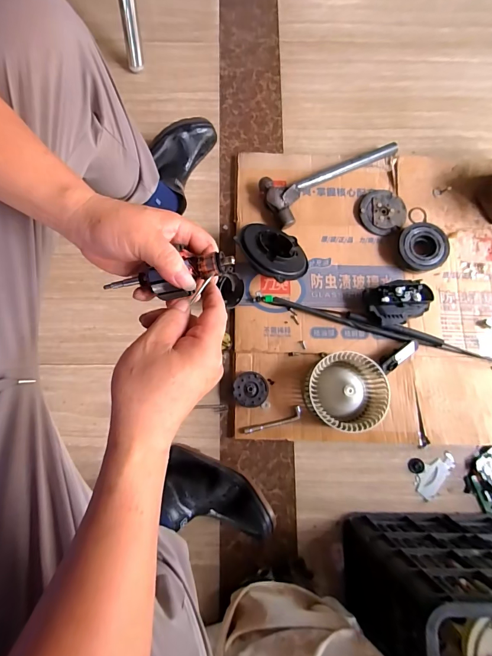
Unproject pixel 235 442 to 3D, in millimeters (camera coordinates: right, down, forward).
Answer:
(-29, 228, 729)

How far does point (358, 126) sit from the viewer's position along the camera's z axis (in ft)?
2.750

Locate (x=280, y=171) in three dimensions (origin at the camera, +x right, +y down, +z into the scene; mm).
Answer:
(72, -368, 788)

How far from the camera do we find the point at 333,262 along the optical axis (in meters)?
0.775

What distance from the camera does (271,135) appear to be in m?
0.814

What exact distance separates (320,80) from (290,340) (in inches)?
25.94

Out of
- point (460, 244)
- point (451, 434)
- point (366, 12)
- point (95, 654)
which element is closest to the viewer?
point (95, 654)

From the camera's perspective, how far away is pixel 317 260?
0.768 meters

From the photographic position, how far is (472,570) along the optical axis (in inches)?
21.45

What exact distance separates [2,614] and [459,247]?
0.941 metres

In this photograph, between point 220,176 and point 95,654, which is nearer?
point 95,654

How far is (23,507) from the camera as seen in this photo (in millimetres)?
318

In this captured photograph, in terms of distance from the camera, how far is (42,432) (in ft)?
1.181

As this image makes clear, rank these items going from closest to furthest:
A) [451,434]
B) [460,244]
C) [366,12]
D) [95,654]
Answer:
[95,654] → [451,434] → [460,244] → [366,12]

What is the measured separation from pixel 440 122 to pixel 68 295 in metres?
0.974

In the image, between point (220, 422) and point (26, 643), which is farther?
point (220, 422)

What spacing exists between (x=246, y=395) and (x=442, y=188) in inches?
25.37

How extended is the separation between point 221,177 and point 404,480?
0.752 metres

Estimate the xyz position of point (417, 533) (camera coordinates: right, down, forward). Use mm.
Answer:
(287, 347, 658)

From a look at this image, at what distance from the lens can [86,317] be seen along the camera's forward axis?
2.376ft

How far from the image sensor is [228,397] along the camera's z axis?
29.01 inches

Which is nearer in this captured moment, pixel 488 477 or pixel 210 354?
pixel 210 354

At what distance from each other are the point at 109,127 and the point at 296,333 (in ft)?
1.660
